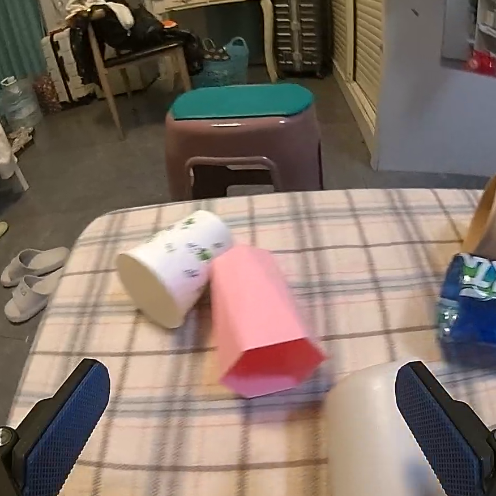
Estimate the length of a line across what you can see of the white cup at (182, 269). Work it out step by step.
Real size: about 5.9 cm
Opposite edges: (161, 230), (198, 298)
Size in the image = sqrt((198 - 161)^2 + (298 - 230)^2) = 77 px
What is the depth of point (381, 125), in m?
1.11
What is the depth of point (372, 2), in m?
1.12
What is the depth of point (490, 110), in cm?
98.1
